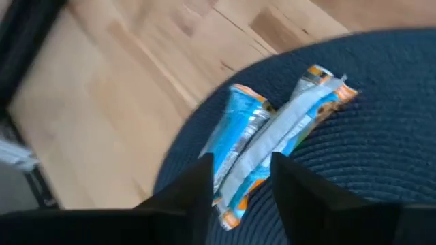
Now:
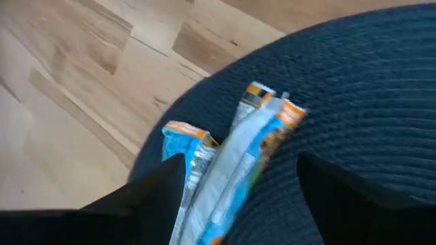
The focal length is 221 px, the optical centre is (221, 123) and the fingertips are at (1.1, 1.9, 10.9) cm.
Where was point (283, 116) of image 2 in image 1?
[339, 93]
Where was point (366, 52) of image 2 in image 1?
[415, 57]
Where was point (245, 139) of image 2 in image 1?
[305, 104]
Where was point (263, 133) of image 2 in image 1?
[322, 101]
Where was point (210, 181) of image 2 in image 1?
[266, 133]
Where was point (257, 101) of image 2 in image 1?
[317, 79]
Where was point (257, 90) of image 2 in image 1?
[318, 72]
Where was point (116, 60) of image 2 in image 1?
[196, 26]
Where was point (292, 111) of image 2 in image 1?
[346, 92]
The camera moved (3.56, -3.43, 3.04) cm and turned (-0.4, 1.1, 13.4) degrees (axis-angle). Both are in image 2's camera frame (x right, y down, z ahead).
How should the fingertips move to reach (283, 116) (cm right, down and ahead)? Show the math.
Match in image 1: (339, 93)
Lens distortion: small
Corrected for the turn = (339, 93) rotated by (0.4, -1.1, -13.4) degrees = (324, 66)
Parallax in y = 66 - 116 = -50 px
Pixels from centre = 66 - 123 = -57 px
Depth = (focal length * move down - pixels from centre * move ahead) / parallax = (221 * (-3.43) - (-57) * 3.04) / (-50) = (-758.03 - (-173.28)) / (-50) = -584.75 / (-50) = 11.7 cm
Right of the camera = (x - centre x) * depth / focal length = (283 - 221) * 11.7 / 221 = 3.3 cm
Down from the camera = (y - centre y) * depth / focal length = (116 - 123) * 11.7 / 221 = -0.4 cm
From the fingertips = (right, down, depth) - fingertips = (3.3, -0.4, 11.7) - (1.1, 1.9, 10.9) = (2.2, -2.3, 0.8) cm
If I closed now, would that point be between the fingertips? no
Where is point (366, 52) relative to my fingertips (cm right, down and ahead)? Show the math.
Match in image 1: (415, 57)
Lens distortion: small
Corrected for the turn = (415, 57) rotated by (0.4, -1.1, -13.4) degrees = (388, 14)
Parallax in y = 14 - 52 = -38 px
Pixels from centre = 14 - 123 = -109 px
Depth = (focal length * move down - pixels from centre * move ahead) / parallax = (221 * (-3.43) - (-109) * 3.04) / (-38) = (-758.03 - (-331.36)) / (-38) = -426.67 / (-38) = 11.2 cm
Right of the camera = (x - centre x) * depth / focal length = (366 - 221) * 11.2 / 221 = 7.3 cm
Down from the camera = (y - centre y) * depth / focal length = (52 - 123) * 11.2 / 221 = -3.6 cm
From the fingertips = (right, down, depth) - fingertips = (7.3, -3.6, 11.2) - (1.1, 1.9, 10.9) = (6.2, -5.5, 0.3) cm
If I closed now, would that point be between the fingertips? no
